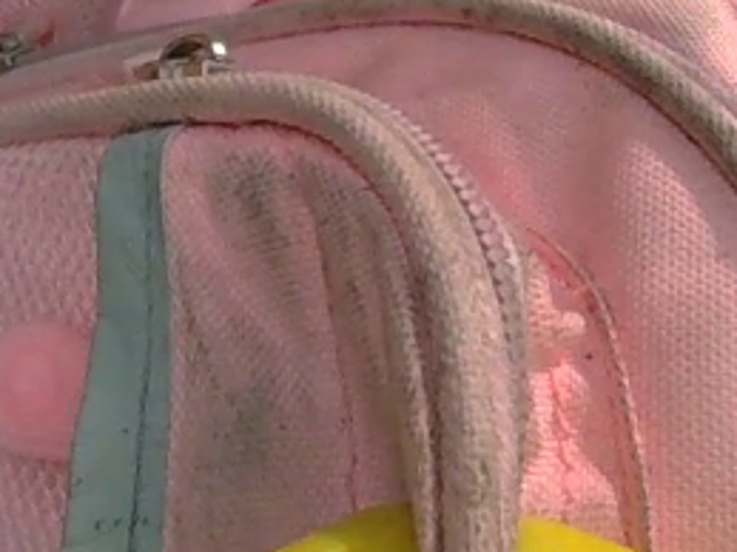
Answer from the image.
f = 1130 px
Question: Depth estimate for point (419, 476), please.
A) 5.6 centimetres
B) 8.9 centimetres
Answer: B

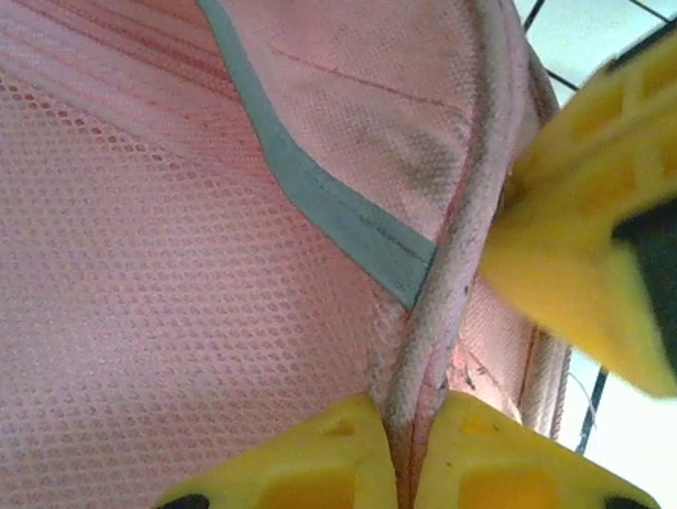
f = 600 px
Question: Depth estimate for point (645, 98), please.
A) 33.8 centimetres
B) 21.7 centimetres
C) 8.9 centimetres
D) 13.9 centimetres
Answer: C

